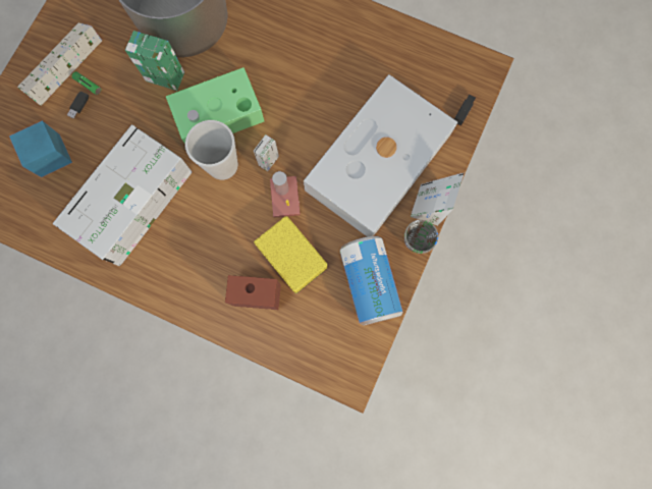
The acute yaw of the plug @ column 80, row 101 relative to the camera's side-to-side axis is 65 degrees.
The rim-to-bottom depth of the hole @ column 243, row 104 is 0.9 inches.
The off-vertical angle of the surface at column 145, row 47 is 90 degrees.
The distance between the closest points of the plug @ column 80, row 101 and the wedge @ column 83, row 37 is 1.5 inches.
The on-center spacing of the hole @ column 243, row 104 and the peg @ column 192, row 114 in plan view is 3.1 inches.
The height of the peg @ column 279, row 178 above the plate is 2.1 inches.
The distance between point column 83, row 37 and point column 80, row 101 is 4.0 inches.
